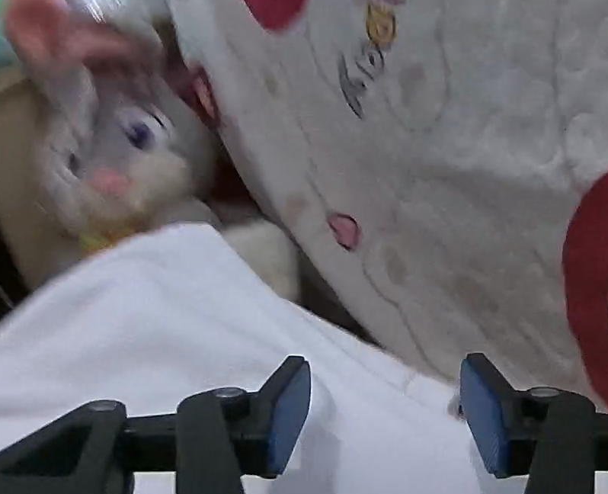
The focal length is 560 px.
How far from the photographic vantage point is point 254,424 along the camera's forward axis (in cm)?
10.0

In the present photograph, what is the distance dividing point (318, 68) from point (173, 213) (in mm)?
210

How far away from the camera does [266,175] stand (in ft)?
1.96

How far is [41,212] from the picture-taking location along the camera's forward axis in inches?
27.17

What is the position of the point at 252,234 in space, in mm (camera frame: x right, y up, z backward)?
(-50, 12, -554)

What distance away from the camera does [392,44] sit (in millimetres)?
424

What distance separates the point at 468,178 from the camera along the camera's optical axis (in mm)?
404

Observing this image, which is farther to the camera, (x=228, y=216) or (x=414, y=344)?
(x=228, y=216)

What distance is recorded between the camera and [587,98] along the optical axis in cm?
29.0

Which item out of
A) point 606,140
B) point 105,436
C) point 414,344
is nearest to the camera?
point 105,436

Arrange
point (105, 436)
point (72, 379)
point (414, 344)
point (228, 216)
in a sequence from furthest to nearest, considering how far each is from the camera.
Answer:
point (228, 216) → point (414, 344) → point (72, 379) → point (105, 436)

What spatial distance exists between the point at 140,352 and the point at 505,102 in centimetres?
27.0

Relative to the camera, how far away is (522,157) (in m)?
0.35

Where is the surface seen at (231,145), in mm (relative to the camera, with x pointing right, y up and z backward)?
(-83, 113, -633)

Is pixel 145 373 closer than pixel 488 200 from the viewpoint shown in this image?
Yes

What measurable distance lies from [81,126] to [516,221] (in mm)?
442

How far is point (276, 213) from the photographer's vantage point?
1.937 feet

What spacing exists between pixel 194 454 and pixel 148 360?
5.87 inches

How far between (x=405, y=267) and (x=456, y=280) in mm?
64

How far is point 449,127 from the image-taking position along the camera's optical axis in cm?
40.3

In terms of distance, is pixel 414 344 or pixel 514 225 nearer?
pixel 514 225

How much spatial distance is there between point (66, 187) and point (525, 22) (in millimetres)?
474

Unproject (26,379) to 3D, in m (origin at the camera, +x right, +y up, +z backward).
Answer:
(-0.119, -0.055, -0.217)
